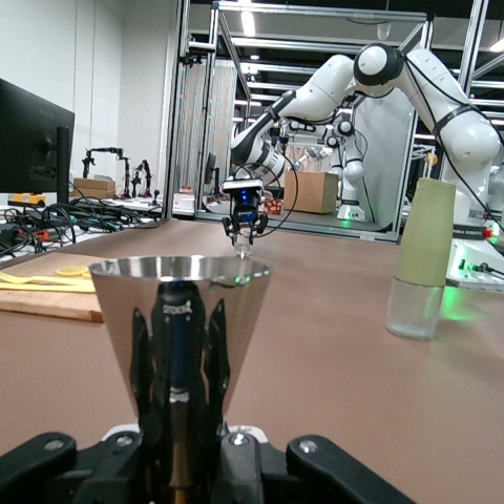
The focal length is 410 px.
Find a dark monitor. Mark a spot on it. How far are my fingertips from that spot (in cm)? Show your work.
Where the fingertips would meet: at (192, 410), depth ~ 16.4 cm
Dark monitor: at (33, 128), depth ~ 130.6 cm
Ahead = object depth - fingertip depth = 130.6 - 16.4 = 114.2 cm
Right of the fingertips ~ -58.8 cm
Down from the fingertips ~ -47.5 cm
Total distance = sqrt(ahead**2 + right**2 + down**2) = sqrt(114.2**2 + (-58.8)**2 + (-47.5)**2) = 137.0 cm
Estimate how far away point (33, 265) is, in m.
0.75
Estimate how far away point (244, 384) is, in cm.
42.0
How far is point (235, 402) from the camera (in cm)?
38.4
